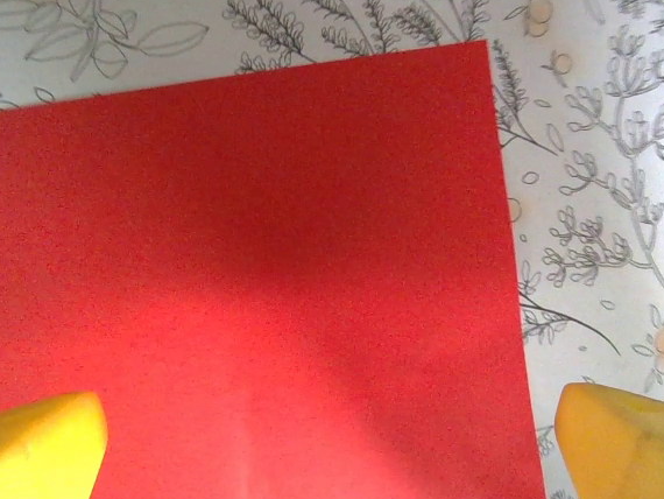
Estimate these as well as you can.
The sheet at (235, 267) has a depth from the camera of 144mm.
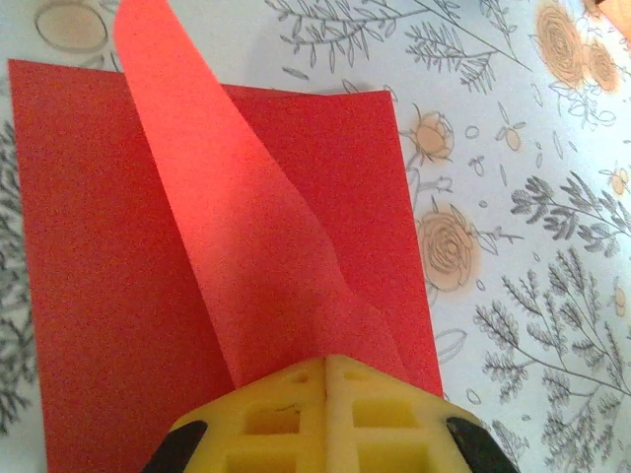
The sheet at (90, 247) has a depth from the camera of 74mm.
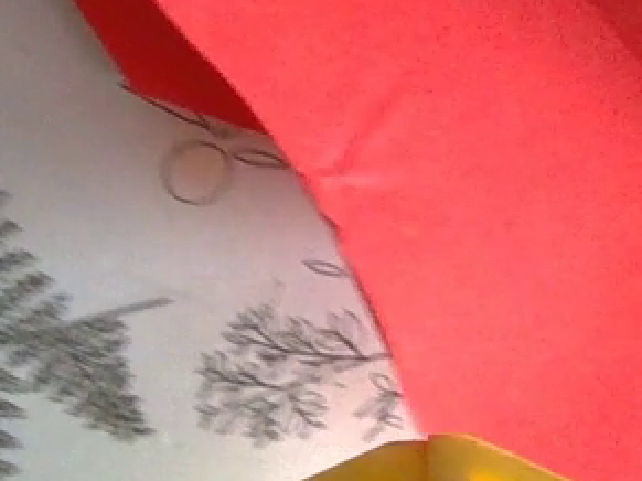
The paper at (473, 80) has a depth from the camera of 120mm.
